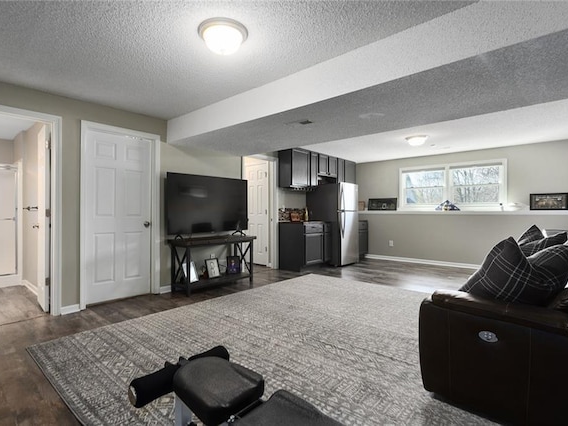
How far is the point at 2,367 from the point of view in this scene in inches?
82.9

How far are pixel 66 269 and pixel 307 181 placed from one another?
423 centimetres

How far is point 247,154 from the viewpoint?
5.00 metres

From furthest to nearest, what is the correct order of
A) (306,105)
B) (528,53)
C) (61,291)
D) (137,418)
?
1. (61,291)
2. (306,105)
3. (528,53)
4. (137,418)

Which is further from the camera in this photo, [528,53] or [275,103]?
[275,103]

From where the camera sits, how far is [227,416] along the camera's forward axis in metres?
0.83

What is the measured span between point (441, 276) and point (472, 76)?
392cm

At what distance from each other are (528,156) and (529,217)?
1.12 m

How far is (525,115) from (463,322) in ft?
12.1

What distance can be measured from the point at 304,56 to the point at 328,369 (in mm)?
2403

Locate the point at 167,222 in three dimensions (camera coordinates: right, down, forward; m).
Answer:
(-1.59, 0.13, 4.08)

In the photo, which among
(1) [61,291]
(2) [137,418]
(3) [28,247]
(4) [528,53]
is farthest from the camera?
(3) [28,247]

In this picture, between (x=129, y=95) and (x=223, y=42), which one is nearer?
(x=223, y=42)

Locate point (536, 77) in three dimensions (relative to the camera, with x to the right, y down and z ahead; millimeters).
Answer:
(1820, -979, 2251)

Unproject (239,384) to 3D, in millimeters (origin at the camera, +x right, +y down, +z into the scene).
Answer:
(-135, 516, 907)

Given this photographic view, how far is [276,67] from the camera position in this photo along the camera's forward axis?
2679 mm

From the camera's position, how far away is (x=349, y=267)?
616cm

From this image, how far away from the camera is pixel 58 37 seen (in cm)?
217

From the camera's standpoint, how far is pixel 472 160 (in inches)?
244

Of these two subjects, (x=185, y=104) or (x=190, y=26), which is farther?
(x=185, y=104)

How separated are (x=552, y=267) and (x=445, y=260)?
5.31 metres

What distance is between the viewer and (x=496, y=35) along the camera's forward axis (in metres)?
1.87

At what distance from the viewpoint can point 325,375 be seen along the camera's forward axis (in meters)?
2.01
